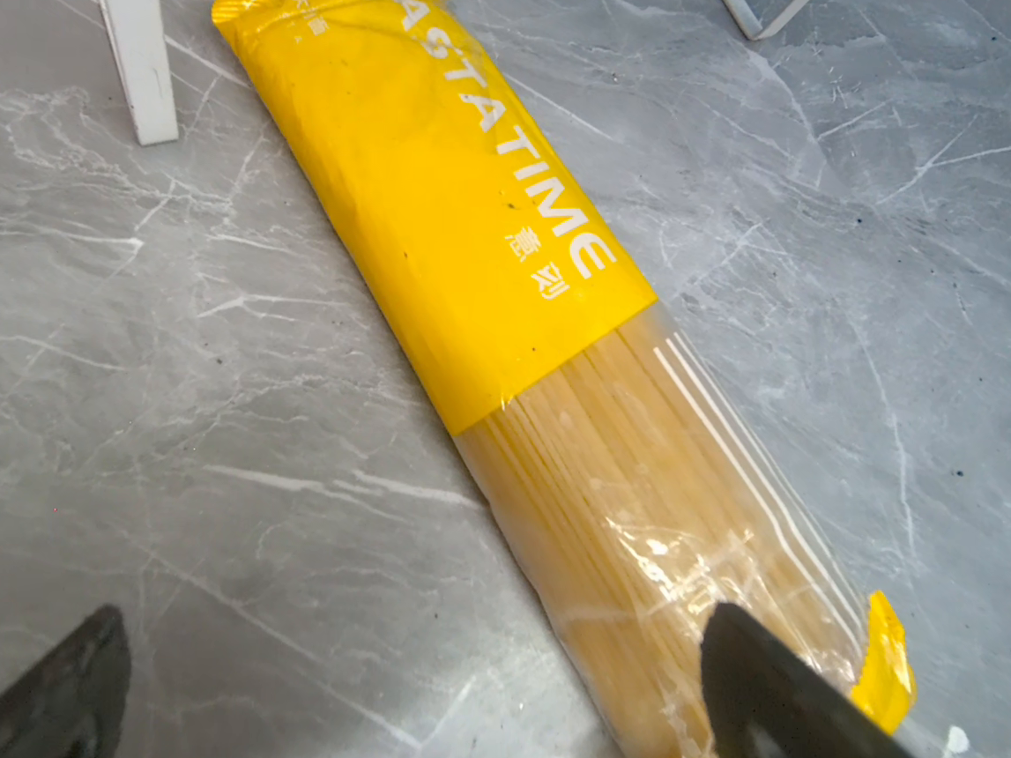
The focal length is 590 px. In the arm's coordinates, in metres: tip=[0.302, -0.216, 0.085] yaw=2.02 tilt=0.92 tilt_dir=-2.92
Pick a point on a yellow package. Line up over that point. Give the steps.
Yellow package: at (648, 513)
Going straight down, the gripper lands at: (348, 618)
Offset right in the picture ≈ 0.074 m
Offset up in the picture ≈ 0.024 m
Picture right, in the arm's axes = (cos(yaw), sin(yaw)) = (cos(2.02), sin(2.02)) = (-0.434, 0.901)
Picture up, in the arm's axes = (-sin(yaw), cos(yaw)) = (-0.901, -0.434)
Move = offset right · picture right + offset up · picture up = 0.074 · (-0.434, 0.901) + 0.024 · (-0.901, -0.434) = (-0.054, 0.056) m
New position = tip + move = (0.302, -0.216) + (-0.054, 0.056) = (0.248, -0.160) m
Length of the move = √((-0.054)² + 0.056²) = 0.078 m
Lined up before the move (within 0.02 m)? 0.078 ≥ 0.02, so no
